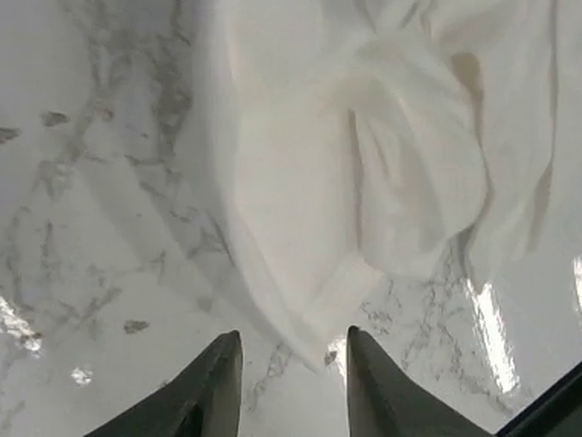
Depth reading at the surface at x=232, y=268?
(A) 0.27 metres
(B) 0.46 metres
Answer: A
Depth reading at the surface at x=141, y=55?
(A) 0.35 metres
(B) 0.55 metres
(C) 0.23 metres
Answer: C
Depth reading at the surface at x=576, y=188?
(A) 0.78 metres
(B) 0.17 metres
(C) 0.36 metres
Answer: C
Depth reading at the surface at x=294, y=434?
(A) 0.31 metres
(B) 0.58 metres
Answer: A
Depth reading at the surface at x=422, y=341?
(A) 1.82 metres
(B) 0.33 metres
(C) 1.04 metres
(D) 0.59 metres
Answer: B
Depth reading at the surface at x=567, y=416?
(A) 1.53 metres
(B) 0.42 metres
(C) 0.22 metres
(D) 0.80 metres
Answer: B
What distance separates the surface at x=575, y=124 from the camera?
(A) 0.35 metres
(B) 0.10 metres
(C) 0.15 metres
(D) 0.23 metres
Answer: A
